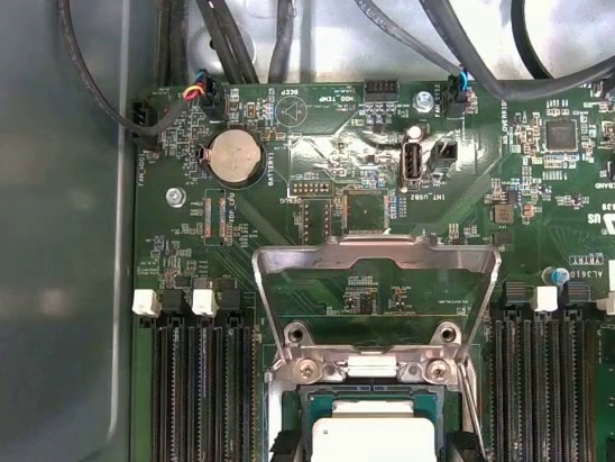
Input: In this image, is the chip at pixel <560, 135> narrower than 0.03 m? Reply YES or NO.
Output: YES
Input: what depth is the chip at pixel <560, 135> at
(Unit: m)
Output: 0.166
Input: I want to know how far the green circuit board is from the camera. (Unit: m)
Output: 0.166
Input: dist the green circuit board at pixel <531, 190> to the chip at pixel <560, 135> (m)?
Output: 0.024
